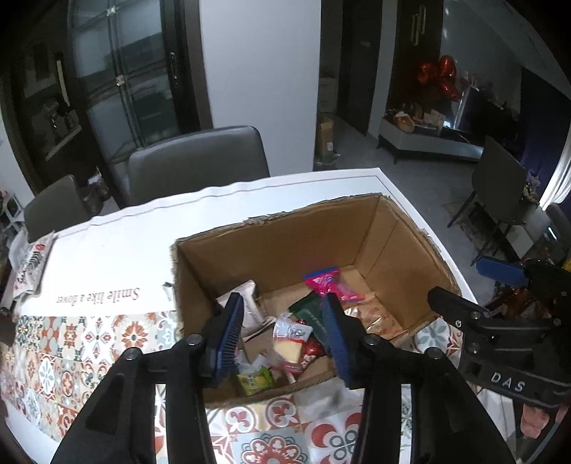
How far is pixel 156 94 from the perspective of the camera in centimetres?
87.1

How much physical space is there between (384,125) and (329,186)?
2072 mm

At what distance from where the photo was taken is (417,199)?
1615mm

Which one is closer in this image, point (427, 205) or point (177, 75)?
point (177, 75)

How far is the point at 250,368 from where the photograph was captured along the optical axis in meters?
0.224

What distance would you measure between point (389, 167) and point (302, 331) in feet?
7.140

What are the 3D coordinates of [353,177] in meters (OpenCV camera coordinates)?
(0.179, -0.163, 0.518)

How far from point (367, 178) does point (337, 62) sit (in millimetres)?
3181

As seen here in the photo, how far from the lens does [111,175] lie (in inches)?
44.22

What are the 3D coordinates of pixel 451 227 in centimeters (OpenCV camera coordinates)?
(140.0, -12.8, 141.8)

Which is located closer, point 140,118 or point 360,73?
point 140,118

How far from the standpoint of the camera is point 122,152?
42.17 inches

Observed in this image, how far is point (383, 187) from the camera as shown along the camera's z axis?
49.6 centimetres

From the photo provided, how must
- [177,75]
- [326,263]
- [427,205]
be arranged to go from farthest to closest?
[427,205], [177,75], [326,263]

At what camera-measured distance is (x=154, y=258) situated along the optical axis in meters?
0.364

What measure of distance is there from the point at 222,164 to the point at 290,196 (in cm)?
19.4

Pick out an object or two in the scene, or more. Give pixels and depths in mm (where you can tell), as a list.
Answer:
- pink packet (327, 282): 284 mm
- open cardboard box (393, 246): 240 mm
- yellow cake (290, 343): 243 mm
- printed bag (32, 261)

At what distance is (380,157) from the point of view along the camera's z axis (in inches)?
80.81
